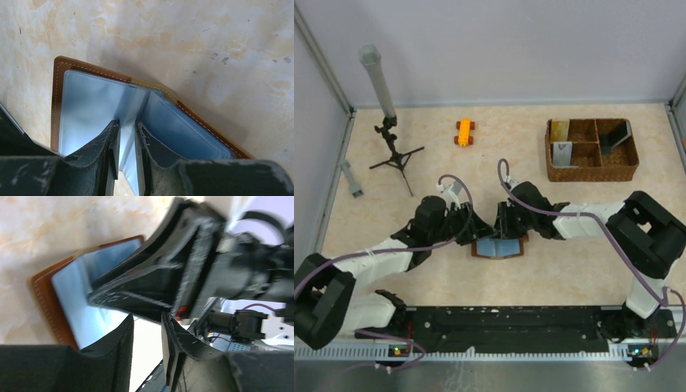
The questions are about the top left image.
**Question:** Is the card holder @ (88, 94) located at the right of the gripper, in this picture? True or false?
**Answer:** false

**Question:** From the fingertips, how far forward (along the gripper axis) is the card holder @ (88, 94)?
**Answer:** 0.3 in

